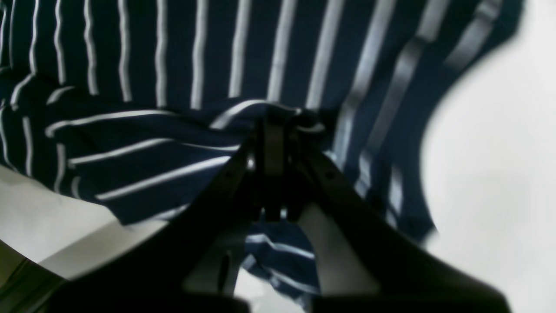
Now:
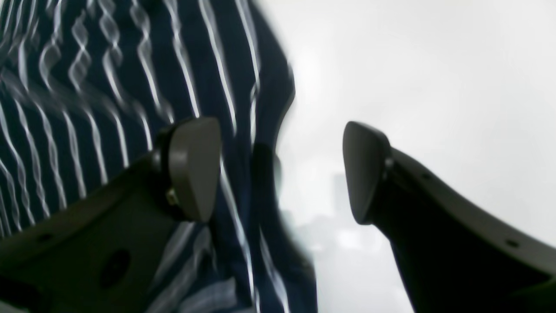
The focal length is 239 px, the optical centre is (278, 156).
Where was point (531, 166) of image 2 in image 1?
[540, 256]
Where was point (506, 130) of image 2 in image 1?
[541, 225]
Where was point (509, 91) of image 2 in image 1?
out of view
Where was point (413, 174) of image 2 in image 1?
on the gripper
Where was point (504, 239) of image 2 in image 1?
on the gripper
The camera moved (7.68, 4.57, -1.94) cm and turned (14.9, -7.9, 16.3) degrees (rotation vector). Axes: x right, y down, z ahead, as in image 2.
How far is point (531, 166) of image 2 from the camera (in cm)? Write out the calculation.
In image 1: (540, 256)
Lens distortion: too large to triangulate
Estimated depth ≈ 14.6 cm
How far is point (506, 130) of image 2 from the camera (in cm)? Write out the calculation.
In image 1: (541, 225)
Lens distortion: small
Without the rotation = (541, 225) rotated by (-14.9, 7.9, -16.3) degrees = (678, 211)
Shift in x = 678 - 506 = 172 px
Pixels from centre = 678 - 278 = 400 px
Depth = (focal length · move right - pixels from centre · move ahead) / shift = (239 · 7.68 - 400 · (-1.94)) / 172 = (1835.52 - (-776)) / 172 = 2611.52 / 172 = 15.2 cm
